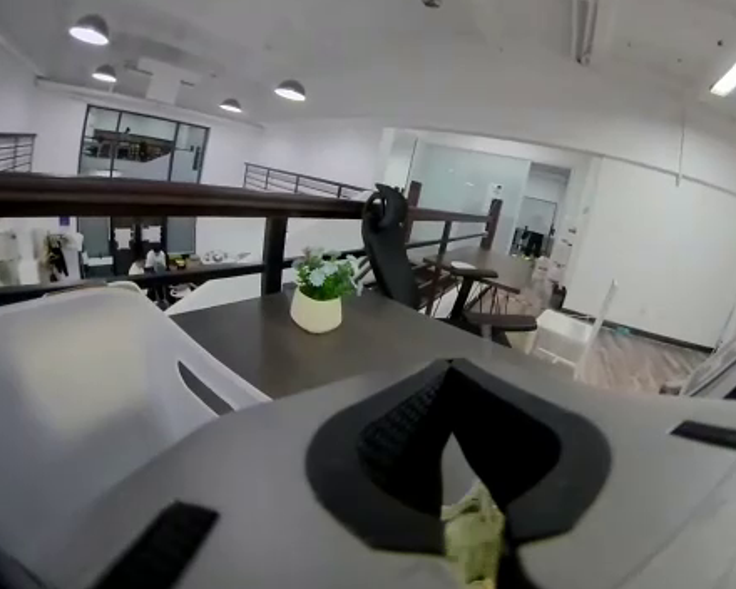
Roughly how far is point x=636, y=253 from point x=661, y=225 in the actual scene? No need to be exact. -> About 0.5 metres.
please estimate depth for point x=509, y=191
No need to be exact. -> About 4.0 metres.
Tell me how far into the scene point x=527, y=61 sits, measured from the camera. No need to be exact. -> About 2.0 metres.
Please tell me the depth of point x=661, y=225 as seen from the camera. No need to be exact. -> About 1.7 metres.
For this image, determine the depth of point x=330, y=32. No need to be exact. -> About 2.7 metres.
